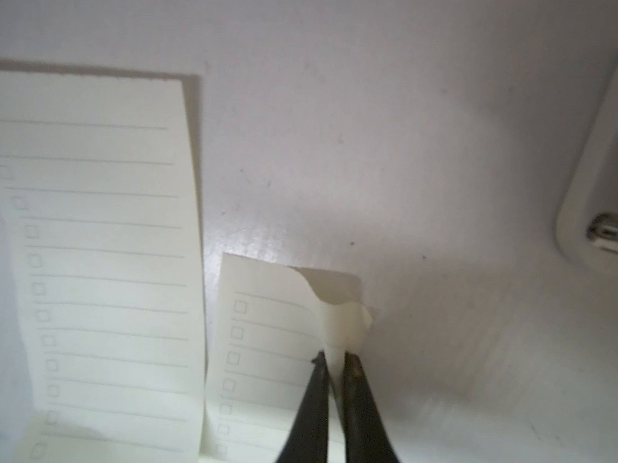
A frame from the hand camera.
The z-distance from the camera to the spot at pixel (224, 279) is 9.8 centimetres.
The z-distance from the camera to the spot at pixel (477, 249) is 8.5 centimetres.
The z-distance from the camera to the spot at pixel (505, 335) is 9.0 centimetres.
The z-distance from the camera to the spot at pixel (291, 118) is 8.3 centimetres.
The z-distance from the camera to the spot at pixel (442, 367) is 9.6 centimetres.
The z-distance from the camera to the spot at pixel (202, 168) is 9.0 centimetres.
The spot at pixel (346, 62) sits 7.8 centimetres from the camera.
